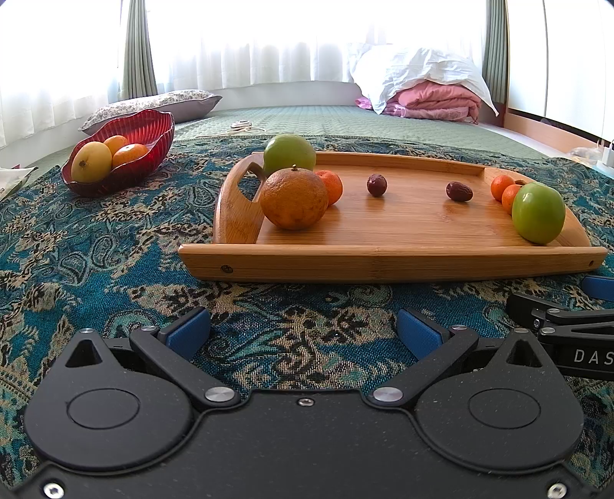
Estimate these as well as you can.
Prompt: depth of the patterned cloth at (115, 261)
Response: approx. 198 mm

Prompt: Estimate the distance between the camera and the spot at pixel (467, 199).
Response: approx. 279 mm

Prompt: How much greater is the camera distance to the spot at pixel (469, 190) than to the spot at pixel (360, 322)?
Response: approx. 124 mm

Prompt: Distance of the spot at pixel (382, 215) from the lens?
Response: approx. 250 mm

Prompt: Is the spot at pixel (111, 99) out past 900 mm from the camera?
Response: yes

Prompt: Determine whether the spot at pixel (258, 35) or the spot at pixel (277, 234) is closer to the camera.
Response: the spot at pixel (277, 234)

